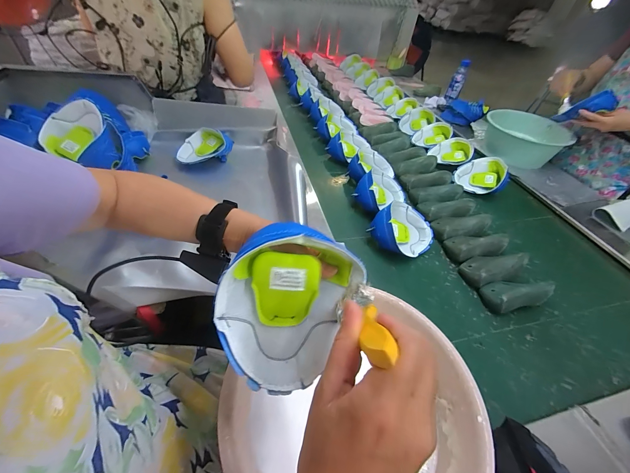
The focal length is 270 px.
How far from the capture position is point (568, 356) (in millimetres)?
570

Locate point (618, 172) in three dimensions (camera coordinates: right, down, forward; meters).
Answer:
(1.115, -0.234, 1.011)

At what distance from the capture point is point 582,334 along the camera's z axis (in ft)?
2.010

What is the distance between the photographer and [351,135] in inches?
41.68

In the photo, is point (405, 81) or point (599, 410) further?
point (405, 81)

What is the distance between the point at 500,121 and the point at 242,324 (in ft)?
4.764

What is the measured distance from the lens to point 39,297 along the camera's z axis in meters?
0.198

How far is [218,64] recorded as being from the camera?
1102 millimetres

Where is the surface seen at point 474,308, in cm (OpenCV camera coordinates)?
(36.4, 16.5, 62.9)

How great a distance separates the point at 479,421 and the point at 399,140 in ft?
3.290

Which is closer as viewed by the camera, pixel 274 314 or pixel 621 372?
pixel 274 314

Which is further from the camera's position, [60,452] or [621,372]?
[621,372]

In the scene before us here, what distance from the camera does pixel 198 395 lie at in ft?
1.441

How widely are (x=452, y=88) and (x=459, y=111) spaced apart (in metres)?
0.280

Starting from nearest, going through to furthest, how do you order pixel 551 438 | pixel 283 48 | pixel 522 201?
pixel 551 438 → pixel 522 201 → pixel 283 48

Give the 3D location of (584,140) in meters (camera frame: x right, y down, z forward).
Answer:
(1.047, -0.372, 1.069)

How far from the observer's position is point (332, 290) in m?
0.299

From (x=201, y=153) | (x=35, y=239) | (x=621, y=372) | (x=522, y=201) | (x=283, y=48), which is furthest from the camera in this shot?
(x=283, y=48)

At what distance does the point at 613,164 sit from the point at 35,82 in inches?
75.19

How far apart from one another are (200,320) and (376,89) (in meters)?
1.548

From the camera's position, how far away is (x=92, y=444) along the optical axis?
18.9 centimetres

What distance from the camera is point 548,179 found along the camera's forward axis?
3.455ft

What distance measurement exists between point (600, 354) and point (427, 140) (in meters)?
0.914
